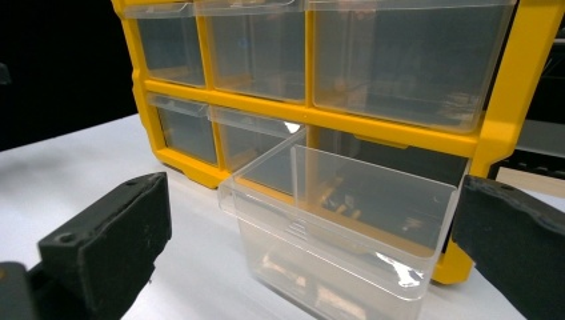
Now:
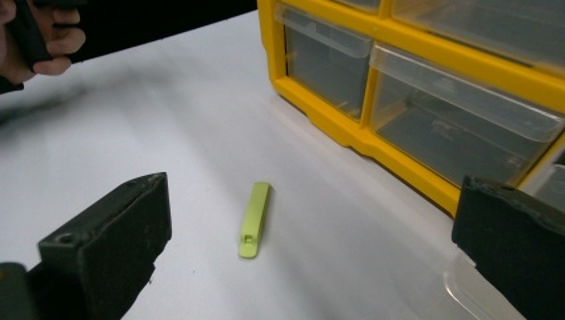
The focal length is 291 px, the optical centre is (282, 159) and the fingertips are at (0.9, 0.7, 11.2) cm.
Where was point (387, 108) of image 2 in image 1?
[239, 154]
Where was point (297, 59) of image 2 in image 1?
[174, 134]
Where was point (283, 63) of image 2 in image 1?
[161, 137]
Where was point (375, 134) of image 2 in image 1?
[231, 172]
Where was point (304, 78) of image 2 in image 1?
[182, 147]
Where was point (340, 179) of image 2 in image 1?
[207, 210]
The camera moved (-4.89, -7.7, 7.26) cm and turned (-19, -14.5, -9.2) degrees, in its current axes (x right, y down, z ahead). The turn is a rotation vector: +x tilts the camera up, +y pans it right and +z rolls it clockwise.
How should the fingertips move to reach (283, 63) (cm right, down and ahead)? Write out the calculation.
In image 1: (161, 137)
Lens distortion: small
Corrected for the turn = (161, 137) rotated by (19, 14.5, 9.2) degrees = (247, 24)
Disparity in y = 24 − 63 = -39 px
Pixels from centre = 24 − 159 = -135 px
Depth = (focal length × move down − pixels from centre × move ahead) / disparity = (291 × (-7.7) − (-135) × 7.26) / (-39) = (-2240.7 − (-980.1)) / (-39) = -1260.6 / (-39) = 32.3 cm
Right of the camera = (x − centre x) × depth / focal length = (283 − 282) × 32.3 / 291 = 0.1 cm
Down from the camera = (y − centre y) × depth / focal length = (63 − 159) × 32.3 / 291 = -10.7 cm
From the fingertips = (right, down, depth) − fingertips = (0.1, -10.7, 32.3) − (0.9, 0.7, 11.2) = (-0.8, -11.4, 21.1) cm
Between the fingers? no
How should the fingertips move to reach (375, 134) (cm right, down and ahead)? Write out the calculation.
In image 1: (231, 172)
Lens distortion: small
Corrected for the turn = (231, 172) rotated by (19, 14.5, 9.2) degrees = (312, 71)
Disparity in x = 312 − 375 = -63 px
Pixels from centre = 312 − 282 = 30 px
Depth = (focal length × move right − pixels from centre × move ahead) / disparity = (291 × (-4.89) − 30 × 7.26) / (-63) = (-1422.99 − 217.8) / (-63) = -1640.79 / (-63) = 26.0 cm
Right of the camera = (x − centre x) × depth / focal length = (375 − 282) × 26.0 / 291 = 8.3 cm
Down from the camera = (y − centre y) × depth / focal length = (134 − 159) × 26.0 / 291 = -2.2 cm
From the fingertips = (right, down, depth) − fingertips = (8.3, -2.2, 26.0) − (0.9, 0.7, 11.2) = (7.4, -2.9, 14.8) cm
Between the fingers? no
